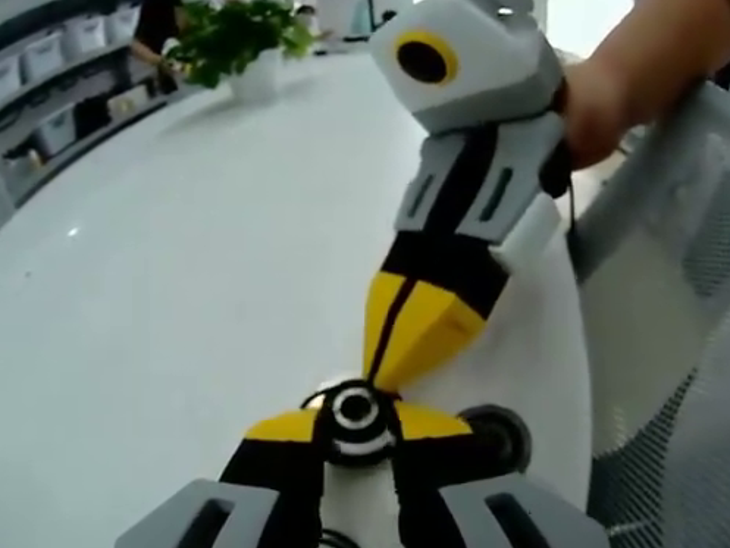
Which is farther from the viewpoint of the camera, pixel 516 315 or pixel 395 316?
pixel 516 315

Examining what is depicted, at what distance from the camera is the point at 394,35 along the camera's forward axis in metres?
0.10

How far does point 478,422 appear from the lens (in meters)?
0.12

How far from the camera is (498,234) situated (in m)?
0.10

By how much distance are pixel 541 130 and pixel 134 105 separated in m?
2.52

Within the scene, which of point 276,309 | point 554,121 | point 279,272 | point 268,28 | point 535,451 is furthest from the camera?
point 268,28

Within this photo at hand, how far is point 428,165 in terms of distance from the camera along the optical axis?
153 mm

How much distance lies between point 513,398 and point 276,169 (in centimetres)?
32.5

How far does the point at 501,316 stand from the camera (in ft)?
0.59

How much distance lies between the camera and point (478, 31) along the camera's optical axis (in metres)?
0.08

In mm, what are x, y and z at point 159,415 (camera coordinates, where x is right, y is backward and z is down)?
(-116, -137, 82)

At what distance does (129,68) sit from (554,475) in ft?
9.75

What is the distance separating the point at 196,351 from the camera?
0.556ft

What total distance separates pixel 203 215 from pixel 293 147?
16.6 cm

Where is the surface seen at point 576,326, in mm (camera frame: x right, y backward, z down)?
(137, -167, 35)

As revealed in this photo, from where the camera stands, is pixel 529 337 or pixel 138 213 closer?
pixel 529 337

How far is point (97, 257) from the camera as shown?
24.6cm

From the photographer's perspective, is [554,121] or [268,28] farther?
[268,28]

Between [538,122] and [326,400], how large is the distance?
146 millimetres

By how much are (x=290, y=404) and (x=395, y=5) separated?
4973mm

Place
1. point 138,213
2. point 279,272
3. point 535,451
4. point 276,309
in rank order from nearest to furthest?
point 535,451, point 276,309, point 279,272, point 138,213

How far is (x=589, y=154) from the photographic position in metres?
0.13

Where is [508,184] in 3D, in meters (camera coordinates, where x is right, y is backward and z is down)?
(0.054, -0.105, -0.033)
